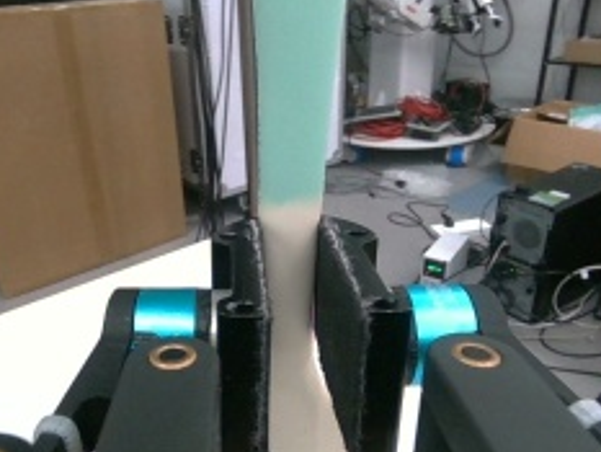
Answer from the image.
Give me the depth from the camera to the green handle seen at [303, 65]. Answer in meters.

Around 0.09 m.

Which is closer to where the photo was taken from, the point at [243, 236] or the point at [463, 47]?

The nearer one is the point at [243, 236].

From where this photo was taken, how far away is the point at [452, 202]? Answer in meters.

Roughly 2.44 m from the viewpoint.

